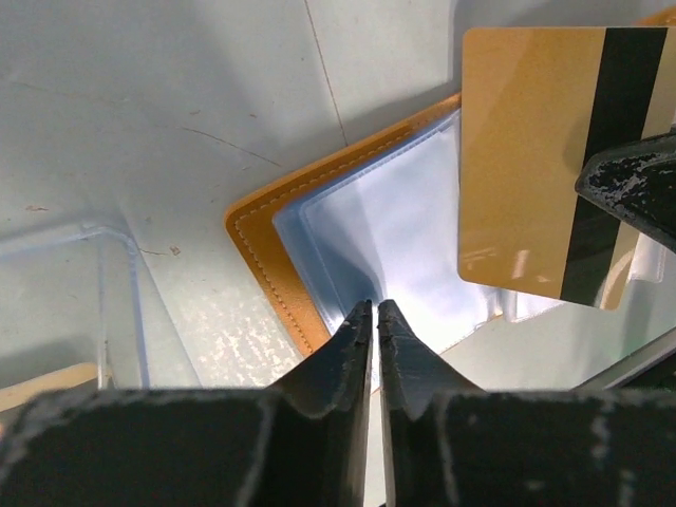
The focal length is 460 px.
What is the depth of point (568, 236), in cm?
14.0
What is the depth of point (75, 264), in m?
0.111
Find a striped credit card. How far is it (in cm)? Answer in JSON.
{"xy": [570, 90], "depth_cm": 11.9}
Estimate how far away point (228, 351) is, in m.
0.146
